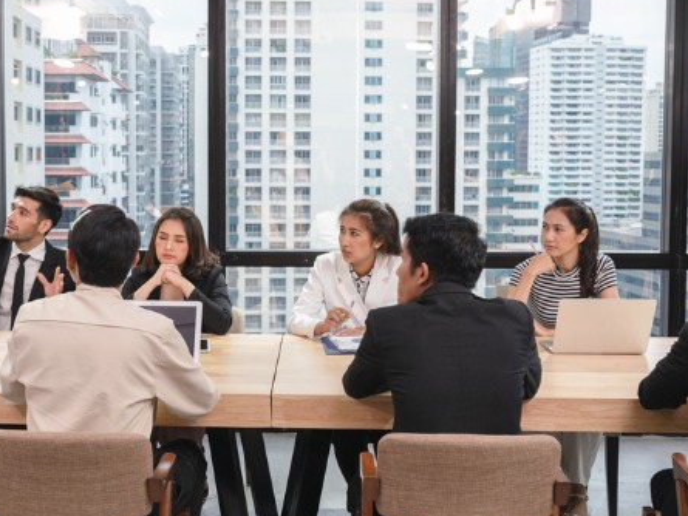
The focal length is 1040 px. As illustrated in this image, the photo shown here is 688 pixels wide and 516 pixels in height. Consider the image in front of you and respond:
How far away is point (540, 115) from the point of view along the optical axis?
17.8ft

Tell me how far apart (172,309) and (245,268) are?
226 cm

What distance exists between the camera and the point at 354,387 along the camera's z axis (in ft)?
9.06

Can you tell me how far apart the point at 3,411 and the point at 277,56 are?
292cm

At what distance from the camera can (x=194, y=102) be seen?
209 inches

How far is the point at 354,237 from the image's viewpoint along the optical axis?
13.2 feet

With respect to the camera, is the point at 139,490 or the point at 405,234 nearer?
the point at 139,490

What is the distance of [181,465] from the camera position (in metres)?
2.78

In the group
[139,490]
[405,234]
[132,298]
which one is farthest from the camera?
[132,298]

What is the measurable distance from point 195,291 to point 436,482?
168cm

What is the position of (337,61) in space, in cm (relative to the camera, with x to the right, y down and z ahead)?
(-3, -101, 534)

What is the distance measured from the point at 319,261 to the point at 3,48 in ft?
7.30

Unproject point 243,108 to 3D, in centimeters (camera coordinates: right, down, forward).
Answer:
(-52, -76, 533)

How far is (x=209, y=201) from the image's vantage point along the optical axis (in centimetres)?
529

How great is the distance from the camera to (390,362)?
259 centimetres

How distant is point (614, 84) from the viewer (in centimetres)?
541

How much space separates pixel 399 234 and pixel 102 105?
1.96m

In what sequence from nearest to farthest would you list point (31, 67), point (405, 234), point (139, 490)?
1. point (139, 490)
2. point (405, 234)
3. point (31, 67)

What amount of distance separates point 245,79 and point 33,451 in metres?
3.36

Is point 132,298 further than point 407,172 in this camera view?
No

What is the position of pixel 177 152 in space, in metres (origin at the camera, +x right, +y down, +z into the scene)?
(-0.86, -0.55, 5.36)

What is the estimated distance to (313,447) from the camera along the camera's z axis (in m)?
3.24

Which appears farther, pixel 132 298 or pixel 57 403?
pixel 132 298
